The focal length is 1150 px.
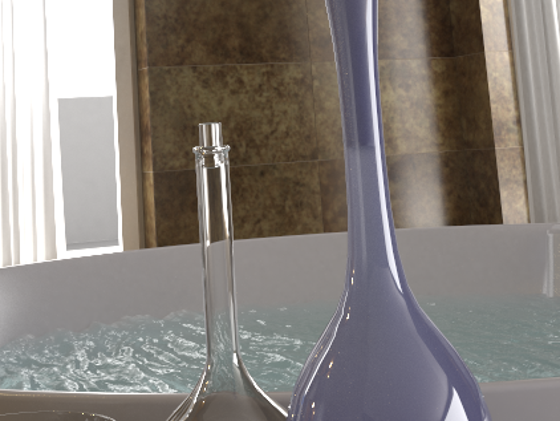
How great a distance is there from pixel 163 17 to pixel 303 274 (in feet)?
5.38

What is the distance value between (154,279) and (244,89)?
170 centimetres

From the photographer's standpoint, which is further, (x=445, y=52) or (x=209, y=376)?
(x=445, y=52)

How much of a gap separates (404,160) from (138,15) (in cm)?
115

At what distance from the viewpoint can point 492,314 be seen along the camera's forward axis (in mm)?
2277

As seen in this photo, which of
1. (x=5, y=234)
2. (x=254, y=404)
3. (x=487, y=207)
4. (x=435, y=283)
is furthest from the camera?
(x=487, y=207)

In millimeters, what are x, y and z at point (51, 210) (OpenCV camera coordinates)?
(-741, -2, 3806)

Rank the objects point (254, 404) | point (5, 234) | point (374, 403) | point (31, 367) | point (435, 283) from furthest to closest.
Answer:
point (5, 234) > point (435, 283) > point (31, 367) > point (254, 404) > point (374, 403)

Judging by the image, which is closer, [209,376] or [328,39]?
[209,376]

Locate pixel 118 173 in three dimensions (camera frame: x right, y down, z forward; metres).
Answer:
(-0.56, -0.13, 4.08)

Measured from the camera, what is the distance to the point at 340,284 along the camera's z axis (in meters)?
2.65

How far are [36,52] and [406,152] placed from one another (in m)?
1.47

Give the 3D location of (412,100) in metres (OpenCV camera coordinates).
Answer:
(0.51, -0.42, 4.45)

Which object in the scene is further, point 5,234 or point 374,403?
point 5,234

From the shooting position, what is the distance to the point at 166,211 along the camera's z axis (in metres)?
4.04

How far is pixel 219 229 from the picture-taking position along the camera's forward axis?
34.9 inches

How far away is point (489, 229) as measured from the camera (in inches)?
104

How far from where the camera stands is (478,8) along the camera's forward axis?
4.35m

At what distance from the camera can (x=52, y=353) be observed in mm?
2131

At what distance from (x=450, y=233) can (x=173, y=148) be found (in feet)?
5.19

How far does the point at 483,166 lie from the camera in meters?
4.44

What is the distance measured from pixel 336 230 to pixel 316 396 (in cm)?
355

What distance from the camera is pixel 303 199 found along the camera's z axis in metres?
4.26
